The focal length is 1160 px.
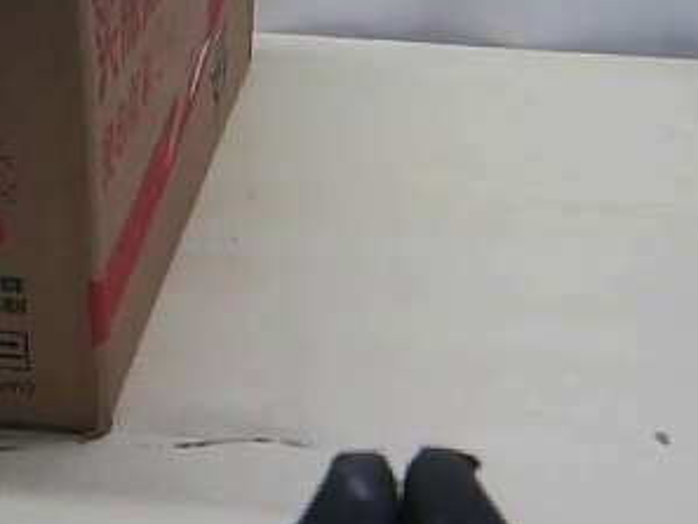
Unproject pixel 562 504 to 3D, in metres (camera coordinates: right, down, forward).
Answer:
(0.069, 0.078, 0.374)

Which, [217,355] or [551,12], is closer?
[217,355]

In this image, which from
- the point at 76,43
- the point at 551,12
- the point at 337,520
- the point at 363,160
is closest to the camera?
the point at 337,520

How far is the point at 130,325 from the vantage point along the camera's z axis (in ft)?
1.345

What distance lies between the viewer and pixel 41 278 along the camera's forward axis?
35.5 centimetres

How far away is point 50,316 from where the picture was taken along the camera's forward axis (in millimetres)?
363

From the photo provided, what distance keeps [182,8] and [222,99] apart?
11.6cm

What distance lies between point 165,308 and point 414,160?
0.162 metres

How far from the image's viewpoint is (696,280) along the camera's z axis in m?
0.483

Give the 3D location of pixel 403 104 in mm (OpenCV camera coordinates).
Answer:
(28, -82, 605)

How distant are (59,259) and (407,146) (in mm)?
253

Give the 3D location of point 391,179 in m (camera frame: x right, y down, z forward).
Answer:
(0.020, -0.039, 0.542)

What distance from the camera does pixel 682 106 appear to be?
617 mm

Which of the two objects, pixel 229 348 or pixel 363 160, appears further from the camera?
pixel 363 160

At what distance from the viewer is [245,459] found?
1.265 ft

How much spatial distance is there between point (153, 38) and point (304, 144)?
179 millimetres

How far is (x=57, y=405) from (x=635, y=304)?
0.753 ft

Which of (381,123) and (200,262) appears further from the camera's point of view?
(381,123)

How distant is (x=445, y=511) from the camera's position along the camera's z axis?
0.330 feet

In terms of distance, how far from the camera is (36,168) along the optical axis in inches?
13.05

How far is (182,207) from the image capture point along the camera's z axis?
48.2 cm

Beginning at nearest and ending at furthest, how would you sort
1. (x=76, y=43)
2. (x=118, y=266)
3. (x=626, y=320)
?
1. (x=76, y=43)
2. (x=118, y=266)
3. (x=626, y=320)

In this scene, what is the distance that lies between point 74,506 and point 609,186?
29.7 centimetres
